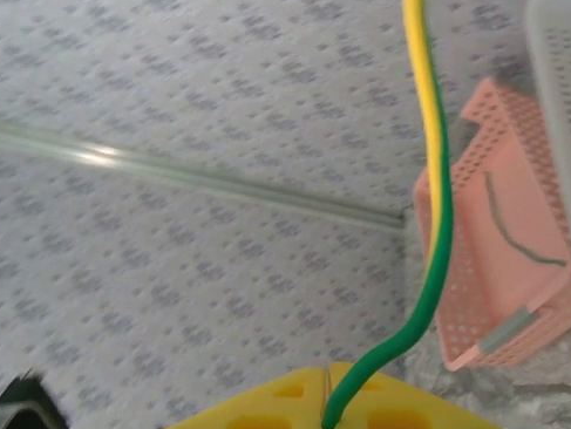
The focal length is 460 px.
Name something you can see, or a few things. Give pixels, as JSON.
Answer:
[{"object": "dark grey wire", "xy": [502, 226]}]

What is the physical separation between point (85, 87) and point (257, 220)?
1.226 ft

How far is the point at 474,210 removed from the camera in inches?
25.48

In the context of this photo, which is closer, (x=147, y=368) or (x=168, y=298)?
(x=147, y=368)

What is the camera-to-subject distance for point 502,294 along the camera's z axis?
54.8 cm

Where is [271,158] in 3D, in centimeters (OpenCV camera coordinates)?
(-2.5, -10.3, 85.0)

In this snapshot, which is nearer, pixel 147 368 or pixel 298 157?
pixel 147 368

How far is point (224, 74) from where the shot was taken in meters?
0.677

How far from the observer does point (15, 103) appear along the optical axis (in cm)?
79.7

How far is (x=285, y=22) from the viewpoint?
58.1 centimetres

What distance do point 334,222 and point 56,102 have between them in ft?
1.784

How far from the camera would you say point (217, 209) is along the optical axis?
2.947 feet

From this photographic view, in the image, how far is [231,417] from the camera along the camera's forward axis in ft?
0.235

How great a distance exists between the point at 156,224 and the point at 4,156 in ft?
0.954

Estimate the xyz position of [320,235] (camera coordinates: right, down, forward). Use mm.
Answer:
(72, 41, 925)

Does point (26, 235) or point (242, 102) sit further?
point (26, 235)

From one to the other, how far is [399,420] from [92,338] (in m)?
0.770

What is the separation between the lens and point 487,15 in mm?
529
